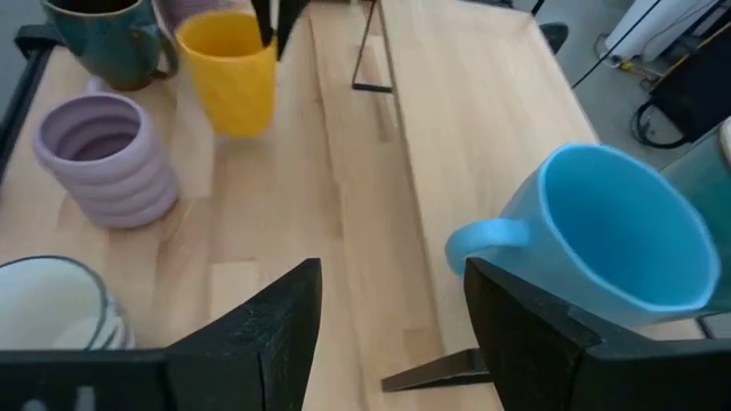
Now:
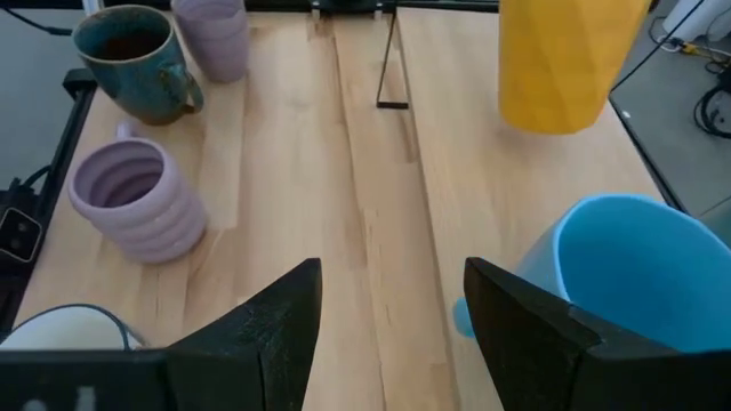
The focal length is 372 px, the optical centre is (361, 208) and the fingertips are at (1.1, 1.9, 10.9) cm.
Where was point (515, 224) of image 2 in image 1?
[491, 190]
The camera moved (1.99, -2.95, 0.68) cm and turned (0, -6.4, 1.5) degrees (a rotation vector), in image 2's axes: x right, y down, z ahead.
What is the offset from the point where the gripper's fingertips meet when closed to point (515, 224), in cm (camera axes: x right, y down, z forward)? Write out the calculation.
Same point in image 1: (491, 190)
Lens distortion: small
Without the rotation = (491, 190) rotated by (0, 6.4, -1.5) degrees = (539, 185)
Parallax in y = 185 - 224 = -39 px
Pixels from centre = 185 - 208 = -23 px
Depth = (focal length * move down - pixels from centre * move ahead) / parallax = (372 * (-2.95) - (-23) * 0.68) / (-39) = (-1097.4 - (-15.64)) / (-39) = -1081.76 / (-39) = 27.7 cm
Right of the camera = (x - centre x) * depth / focal length = (515 - 361) * 27.7 / 372 = 11.5 cm
Down from the camera = (y - centre y) * depth / focal length = (224 - 208) * 27.7 / 372 = 1.2 cm
Offset = (right, down, depth) - fingertips = (11.5, 1.2, 27.7) - (1.1, 1.9, 10.9) = (10.4, -0.7, 16.8) cm
Would closing now pinch that exact spot? no
